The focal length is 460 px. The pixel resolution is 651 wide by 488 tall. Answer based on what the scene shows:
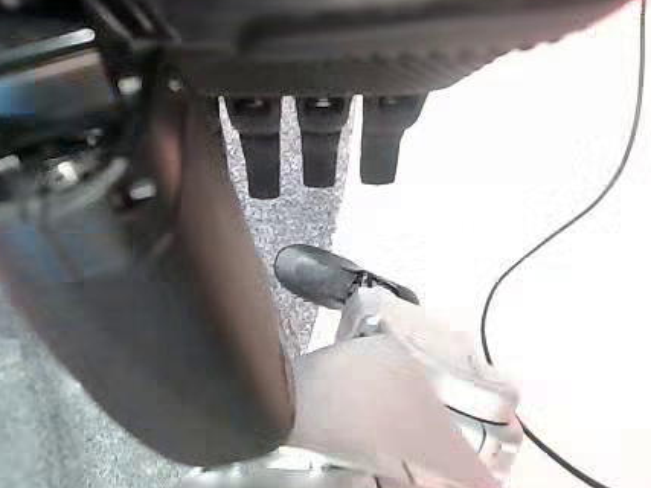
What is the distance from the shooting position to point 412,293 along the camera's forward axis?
61.9cm

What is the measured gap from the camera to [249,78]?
61mm

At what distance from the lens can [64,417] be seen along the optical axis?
611mm

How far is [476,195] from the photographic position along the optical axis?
62.7 cm

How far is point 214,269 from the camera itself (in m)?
0.063

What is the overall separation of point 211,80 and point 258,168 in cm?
8.2

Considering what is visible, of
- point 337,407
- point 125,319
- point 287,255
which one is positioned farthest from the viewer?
point 287,255

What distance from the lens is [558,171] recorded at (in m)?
0.625

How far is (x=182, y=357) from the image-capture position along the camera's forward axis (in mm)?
67

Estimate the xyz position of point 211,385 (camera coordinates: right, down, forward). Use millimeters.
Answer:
(-19, 23, 77)

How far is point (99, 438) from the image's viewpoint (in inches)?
23.57

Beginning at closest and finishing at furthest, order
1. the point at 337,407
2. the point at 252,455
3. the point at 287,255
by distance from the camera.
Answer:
the point at 252,455
the point at 337,407
the point at 287,255

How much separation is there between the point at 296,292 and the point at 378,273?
14.0 centimetres

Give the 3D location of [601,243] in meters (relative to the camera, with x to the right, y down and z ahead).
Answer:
(0.343, -0.003, 0.626)

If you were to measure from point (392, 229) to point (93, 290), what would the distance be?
59.4 centimetres

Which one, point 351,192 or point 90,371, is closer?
point 90,371

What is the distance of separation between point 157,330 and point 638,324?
2.299ft

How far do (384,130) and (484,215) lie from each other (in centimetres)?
53.2

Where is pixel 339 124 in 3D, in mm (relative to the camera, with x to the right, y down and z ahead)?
(3, -33, 126)

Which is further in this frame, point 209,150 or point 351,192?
point 351,192

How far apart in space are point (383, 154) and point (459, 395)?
26.1cm

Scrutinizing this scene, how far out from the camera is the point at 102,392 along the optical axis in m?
0.068

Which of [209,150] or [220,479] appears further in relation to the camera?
[220,479]
